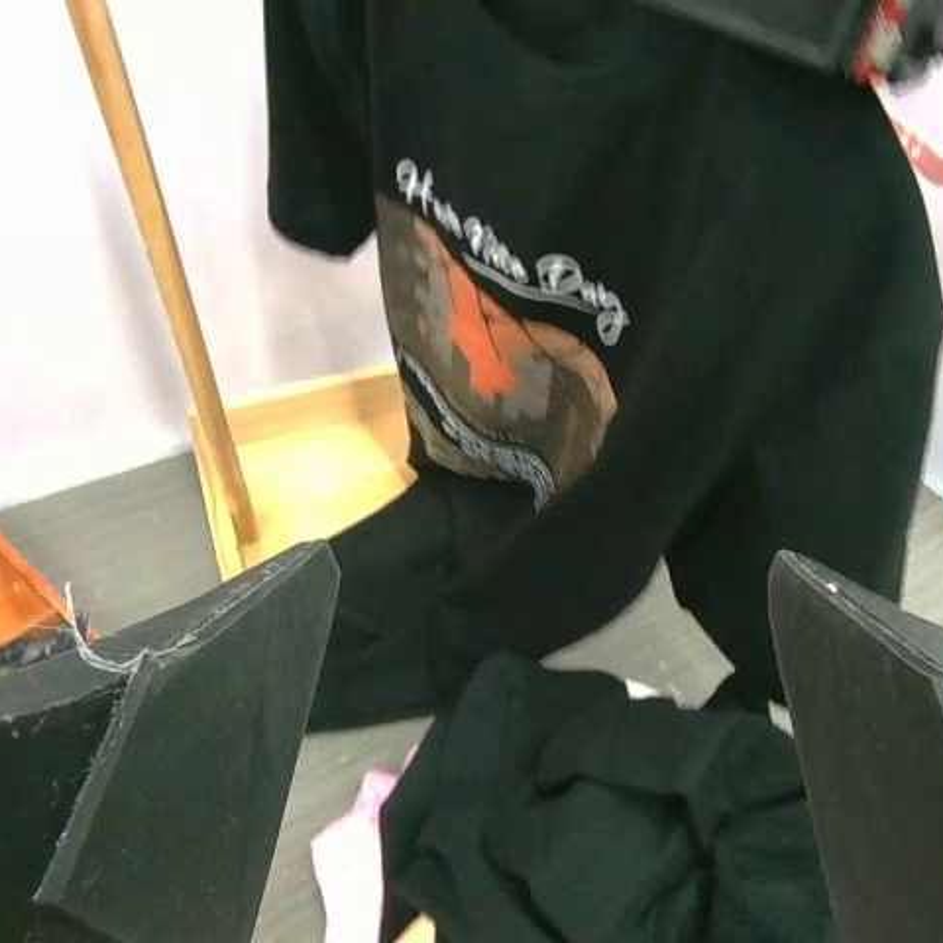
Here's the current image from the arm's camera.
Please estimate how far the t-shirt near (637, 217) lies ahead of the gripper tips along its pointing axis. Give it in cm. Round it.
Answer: Estimated 21cm.
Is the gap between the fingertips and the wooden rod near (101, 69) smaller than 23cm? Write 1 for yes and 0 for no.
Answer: 0
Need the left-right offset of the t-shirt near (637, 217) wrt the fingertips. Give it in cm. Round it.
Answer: 3cm right, roughly.
